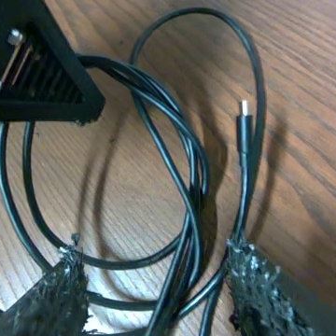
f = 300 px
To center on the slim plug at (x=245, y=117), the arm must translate right.
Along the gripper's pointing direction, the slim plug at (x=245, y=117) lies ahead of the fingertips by 4 inches.
